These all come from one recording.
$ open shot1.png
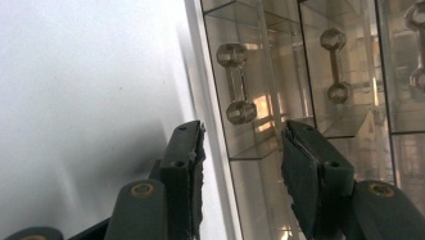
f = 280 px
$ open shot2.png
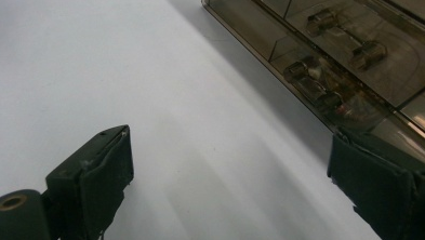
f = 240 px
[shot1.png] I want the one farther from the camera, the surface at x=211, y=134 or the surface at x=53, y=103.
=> The surface at x=211, y=134.
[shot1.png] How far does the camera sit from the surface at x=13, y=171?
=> ~71 mm.
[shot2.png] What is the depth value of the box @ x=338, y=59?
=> ~109 mm.
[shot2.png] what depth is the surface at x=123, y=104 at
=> ~143 mm.
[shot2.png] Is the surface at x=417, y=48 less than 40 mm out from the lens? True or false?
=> False.
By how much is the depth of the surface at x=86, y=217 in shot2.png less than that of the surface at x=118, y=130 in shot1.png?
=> 35 mm.
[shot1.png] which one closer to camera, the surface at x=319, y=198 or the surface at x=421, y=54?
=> The surface at x=319, y=198.
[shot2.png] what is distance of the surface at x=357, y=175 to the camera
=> ~76 mm.
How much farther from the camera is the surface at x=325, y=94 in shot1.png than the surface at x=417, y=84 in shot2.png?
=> 46 mm.
